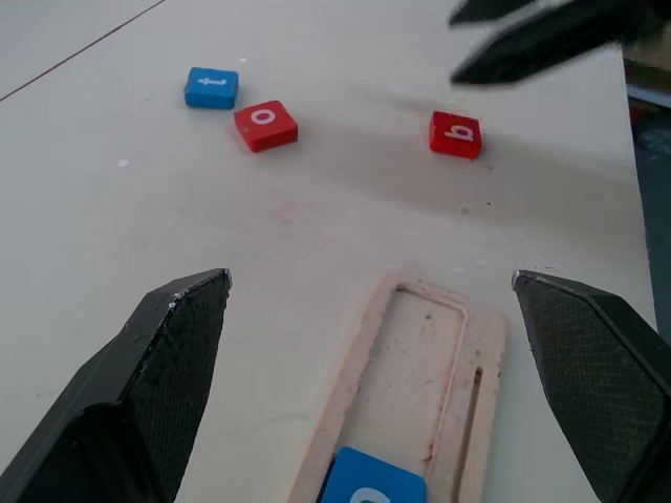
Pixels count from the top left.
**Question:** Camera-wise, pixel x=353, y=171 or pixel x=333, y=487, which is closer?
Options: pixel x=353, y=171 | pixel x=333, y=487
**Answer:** pixel x=333, y=487

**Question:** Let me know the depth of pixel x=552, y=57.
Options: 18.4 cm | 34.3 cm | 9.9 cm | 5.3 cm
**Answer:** 18.4 cm

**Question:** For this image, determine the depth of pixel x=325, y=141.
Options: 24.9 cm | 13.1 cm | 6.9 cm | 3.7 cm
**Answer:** 24.9 cm

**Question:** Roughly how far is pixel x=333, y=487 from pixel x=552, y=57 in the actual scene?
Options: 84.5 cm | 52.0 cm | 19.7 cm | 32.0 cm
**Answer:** 19.7 cm

